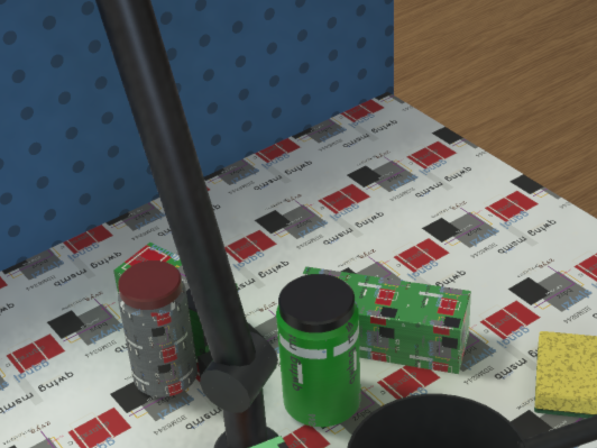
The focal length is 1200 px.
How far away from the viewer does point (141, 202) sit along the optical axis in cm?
159.4

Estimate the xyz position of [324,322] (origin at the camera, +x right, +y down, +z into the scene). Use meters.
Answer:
(0.026, 0.097, 1.178)

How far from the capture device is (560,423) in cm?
126.0

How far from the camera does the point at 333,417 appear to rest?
125.6 centimetres

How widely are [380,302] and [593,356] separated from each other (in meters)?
0.232

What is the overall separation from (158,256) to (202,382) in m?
0.289

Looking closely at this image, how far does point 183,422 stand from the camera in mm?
1285

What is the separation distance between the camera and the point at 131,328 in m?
1.254

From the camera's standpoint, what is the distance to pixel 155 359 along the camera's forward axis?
127.3 cm

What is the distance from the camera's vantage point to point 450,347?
4.267 feet

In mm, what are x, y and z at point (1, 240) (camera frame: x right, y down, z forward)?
(-370, 21, 1481)

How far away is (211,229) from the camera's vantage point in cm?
103.9
